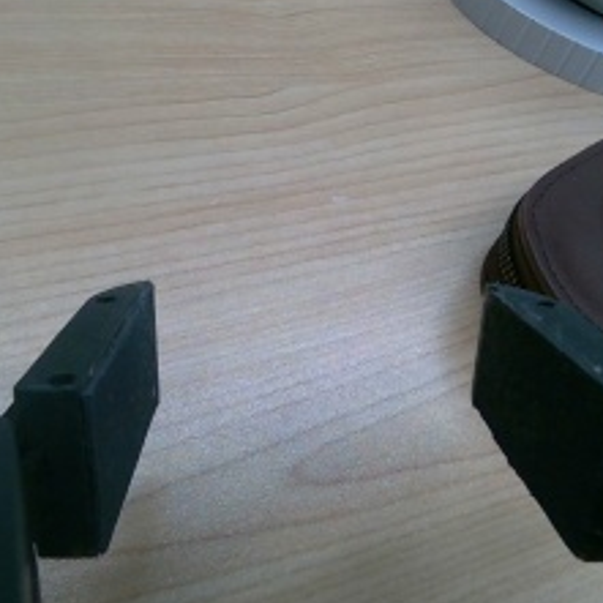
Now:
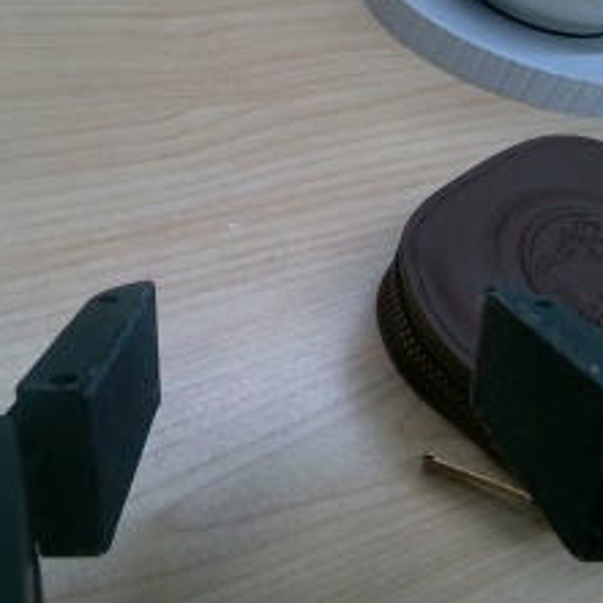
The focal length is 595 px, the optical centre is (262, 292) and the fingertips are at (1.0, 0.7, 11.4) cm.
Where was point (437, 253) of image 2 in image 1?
[554, 229]
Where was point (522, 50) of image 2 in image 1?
out of view
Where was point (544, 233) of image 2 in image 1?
out of view
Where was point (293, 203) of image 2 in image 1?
[393, 180]
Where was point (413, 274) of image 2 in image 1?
[536, 246]
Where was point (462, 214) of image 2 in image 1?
[575, 194]
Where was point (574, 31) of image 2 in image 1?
out of view
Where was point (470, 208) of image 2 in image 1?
[583, 189]
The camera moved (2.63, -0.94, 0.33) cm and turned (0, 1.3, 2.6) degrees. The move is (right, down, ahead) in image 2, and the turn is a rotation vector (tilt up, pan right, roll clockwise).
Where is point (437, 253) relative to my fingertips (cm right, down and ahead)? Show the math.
Same point in image 1: (554, 229)
Lens distortion: small
Corrected for the turn = (554, 229) rotated by (0, -1.3, -2.6) degrees = (534, 217)
Shift in x = 534 - 437 = 97 px
Pixels from centre = 534 - 262 = 272 px
Depth = (focal length · move right - pixels from centre · move ahead) / shift = (595 · 2.63 - 272 · 0.33) / 97 = (1564.85 - 89.76) / 97 = 1475.09 / 97 = 15.2 cm
Right of the camera = (x - centre x) · depth / focal length = (437 - 262) · 15.2 / 595 = 4.5 cm
Down from the camera = (y - centre y) · depth / focal length = (253 - 292) · 15.2 / 595 = -1.0 cm
Offset = (right, down, depth) - fingertips = (4.5, -1.0, 15.2) - (1.0, 0.7, 11.4) = (3.5, -1.7, 3.8) cm
Between the fingers? no
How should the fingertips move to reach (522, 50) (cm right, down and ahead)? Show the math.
Same point in image 1: out of view, so can't triangulate
Estimated depth ≈ 24.4 cm
Right of the camera ≈ 10.8 cm
Down from the camera ≈ -10.0 cm
Offset = (right, down, depth) - fingertips = (10.8, -10.0, 24.4) - (1.0, 0.7, 11.4) = (9.8, -10.7, 13.0) cm
Between the fingers? no
